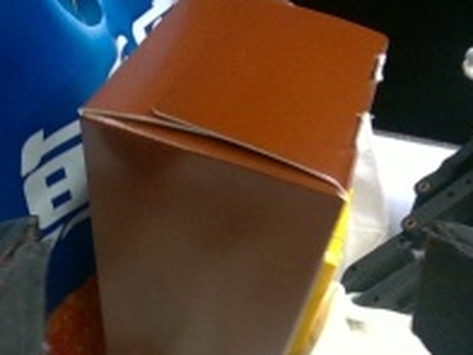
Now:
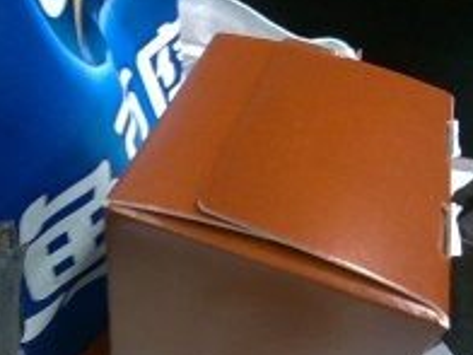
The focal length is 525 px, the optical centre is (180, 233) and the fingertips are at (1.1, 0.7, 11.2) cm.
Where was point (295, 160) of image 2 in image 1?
[240, 79]
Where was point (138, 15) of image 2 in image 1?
out of view
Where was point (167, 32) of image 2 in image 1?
[161, 5]
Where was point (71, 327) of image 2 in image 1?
[69, 261]
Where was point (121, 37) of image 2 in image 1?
[118, 6]
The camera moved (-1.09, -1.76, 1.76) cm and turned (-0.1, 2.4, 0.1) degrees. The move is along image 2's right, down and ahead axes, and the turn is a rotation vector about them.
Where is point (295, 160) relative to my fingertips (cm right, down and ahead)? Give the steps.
Match in image 1: (240, 79)
Lens distortion: small
With the camera's turn undone = (240, 79) rotated by (0.1, -2.4, -0.1) degrees = (218, 79)
Parallax in y = 79 - 160 = -81 px
Pixels from centre = 79 - 233 = -154 px
Depth = (focal length * move down - pixels from centre * move ahead) / parallax = (525 * (-1.76) - (-154) * 1.76) / (-81) = (-924 - (-271.04)) / (-81) = -652.96 / (-81) = 8.1 cm
Right of the camera = (x - centre x) * depth / focal length = (295 - 180) * 8.1 / 525 = 1.8 cm
Down from the camera = (y - centre y) * depth / focal length = (160 - 233) * 8.1 / 525 = -1.1 cm
From the fingertips = (right, down, depth) - fingertips = (1.8, -1.1, 8.1) - (1.1, 0.7, 11.2) = (0.7, -1.8, -3.1) cm
Is that point where the fingertips would close? no
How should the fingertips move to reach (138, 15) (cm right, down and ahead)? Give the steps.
Match in image 1: out of view, so can't triangulate
Depth by eye ≈ 15.8 cm
Right of the camera = (x - centre x) * depth / focal length = (138 - 180) * 15.8 / 525 = -1.3 cm
Down from the camera = (y - centre y) * depth / focal length = (15 - 233) * 15.8 / 525 = -6.6 cm
From the fingertips = (right, down, depth) - fingertips = (-1.3, -6.6, 15.8) - (1.1, 0.7, 11.2) = (-2.4, -7.3, 4.6) cm
Is that point where the fingertips would close? no
